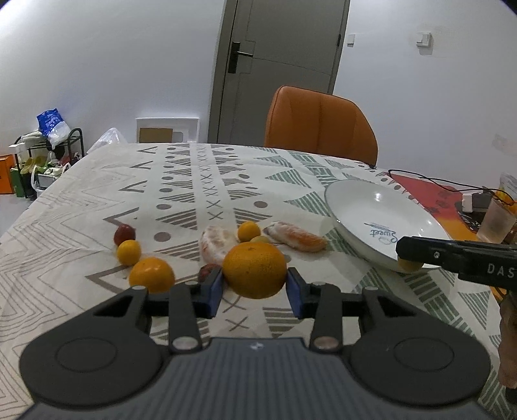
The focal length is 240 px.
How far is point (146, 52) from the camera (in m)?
1.20
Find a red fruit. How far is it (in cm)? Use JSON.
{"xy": [126, 232], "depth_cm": 21.4}
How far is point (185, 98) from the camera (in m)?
1.46
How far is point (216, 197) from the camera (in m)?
0.31
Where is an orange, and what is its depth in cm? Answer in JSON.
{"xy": [254, 267], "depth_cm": 13.4}
